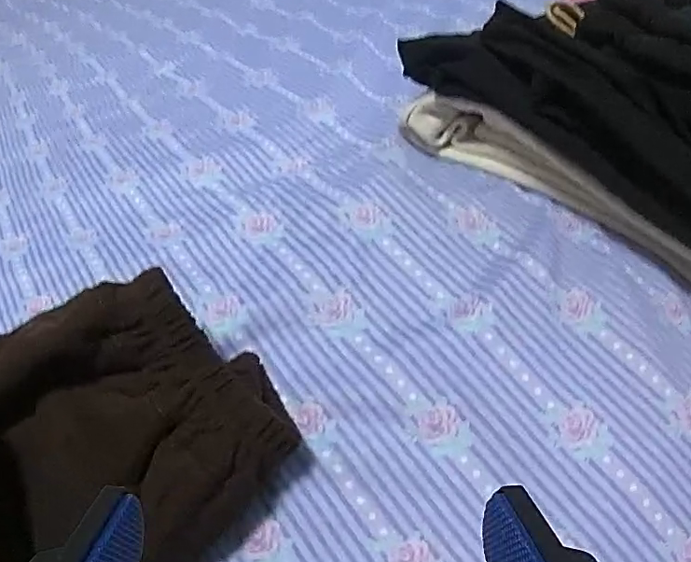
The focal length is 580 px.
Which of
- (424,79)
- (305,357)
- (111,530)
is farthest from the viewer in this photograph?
(424,79)

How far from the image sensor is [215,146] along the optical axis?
1.454ft

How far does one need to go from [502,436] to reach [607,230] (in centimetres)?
16.1

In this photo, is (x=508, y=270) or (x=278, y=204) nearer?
(x=508, y=270)

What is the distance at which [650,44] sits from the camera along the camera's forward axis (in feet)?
0.985

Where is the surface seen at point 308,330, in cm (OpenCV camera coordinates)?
(-2.1, 2.7, 31.7)

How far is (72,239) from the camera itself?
15.64 inches

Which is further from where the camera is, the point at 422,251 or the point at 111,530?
the point at 422,251

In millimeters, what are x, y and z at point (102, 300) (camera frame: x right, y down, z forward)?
(-116, 8, 259)

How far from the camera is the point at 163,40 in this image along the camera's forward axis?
0.621m

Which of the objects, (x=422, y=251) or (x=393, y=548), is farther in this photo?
(x=422, y=251)

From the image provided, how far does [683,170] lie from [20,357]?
1.148 ft

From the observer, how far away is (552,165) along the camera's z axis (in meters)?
0.352

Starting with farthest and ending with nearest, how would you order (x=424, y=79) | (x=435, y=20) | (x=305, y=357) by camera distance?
(x=435, y=20) > (x=424, y=79) > (x=305, y=357)

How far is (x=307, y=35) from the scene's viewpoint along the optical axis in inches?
21.91

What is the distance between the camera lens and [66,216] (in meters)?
0.417

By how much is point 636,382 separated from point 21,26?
1.034 meters

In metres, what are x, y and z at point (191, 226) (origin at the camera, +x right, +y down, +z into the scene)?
(-0.104, -0.038, 0.383)

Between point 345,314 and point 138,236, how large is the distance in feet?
0.548

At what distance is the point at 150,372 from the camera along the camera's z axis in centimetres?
25.5

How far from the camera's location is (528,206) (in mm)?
359

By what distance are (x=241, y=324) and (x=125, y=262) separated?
105 mm

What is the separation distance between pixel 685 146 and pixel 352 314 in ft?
0.708
